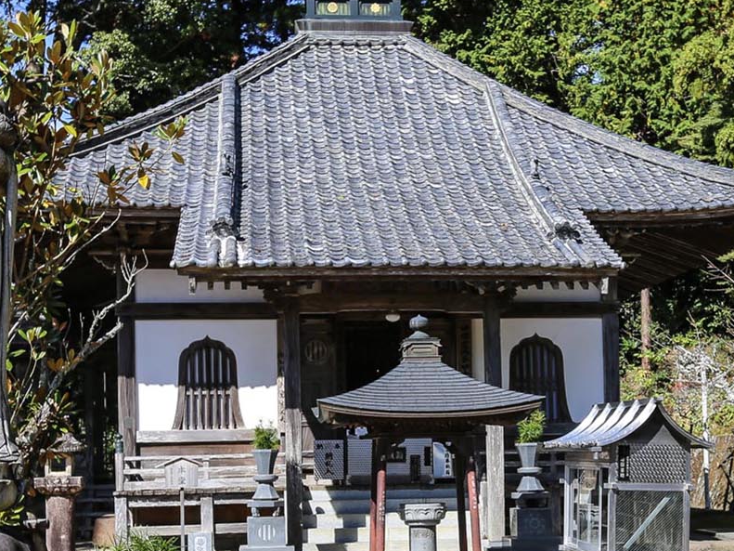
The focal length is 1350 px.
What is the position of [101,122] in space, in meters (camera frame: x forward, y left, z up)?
(10.49, 2.02, 1.17)

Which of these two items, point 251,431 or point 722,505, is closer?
point 251,431

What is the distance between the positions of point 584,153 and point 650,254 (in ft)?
6.56

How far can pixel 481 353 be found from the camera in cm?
1932

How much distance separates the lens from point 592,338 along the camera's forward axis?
19672 mm

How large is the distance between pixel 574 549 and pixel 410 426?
299cm

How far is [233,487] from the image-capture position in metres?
17.3

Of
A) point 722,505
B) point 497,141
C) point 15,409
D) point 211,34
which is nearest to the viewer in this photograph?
point 15,409

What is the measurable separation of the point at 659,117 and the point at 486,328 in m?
11.4

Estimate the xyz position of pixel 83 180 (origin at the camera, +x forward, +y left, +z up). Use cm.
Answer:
(1898, 391, 130)

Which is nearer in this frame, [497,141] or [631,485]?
[631,485]

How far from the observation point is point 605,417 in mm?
12515

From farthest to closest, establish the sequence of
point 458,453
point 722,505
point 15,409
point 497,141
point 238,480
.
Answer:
point 722,505, point 497,141, point 238,480, point 458,453, point 15,409

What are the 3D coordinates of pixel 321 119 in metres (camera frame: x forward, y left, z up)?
(21.83, 0.72, 2.50)

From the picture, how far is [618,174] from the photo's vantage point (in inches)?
808

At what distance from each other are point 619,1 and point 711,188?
413 inches

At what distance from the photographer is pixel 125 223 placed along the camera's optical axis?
713 inches

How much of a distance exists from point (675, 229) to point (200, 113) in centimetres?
759

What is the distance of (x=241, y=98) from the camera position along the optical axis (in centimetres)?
2203

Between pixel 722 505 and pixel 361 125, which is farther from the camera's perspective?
pixel 722 505

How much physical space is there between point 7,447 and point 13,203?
4.02 ft

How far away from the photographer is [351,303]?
18376 millimetres

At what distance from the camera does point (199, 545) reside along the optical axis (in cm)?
1610
